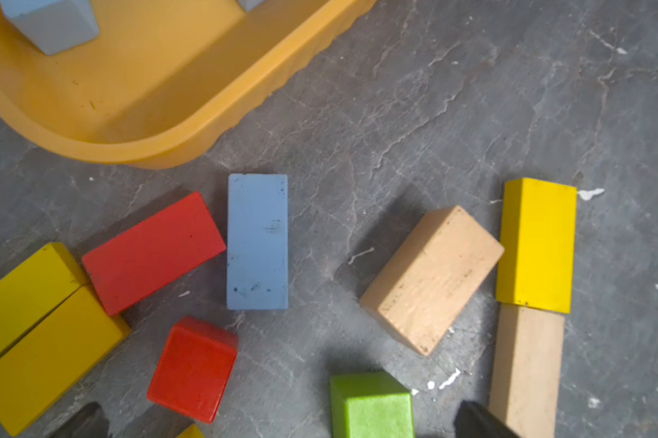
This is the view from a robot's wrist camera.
Of left or right, which half of the picture contains the red block at (176, 239)? Answer: left
Mirror this picture across its horizontal midline: is the red block at (176, 239) now left or right of centre? Answer: left
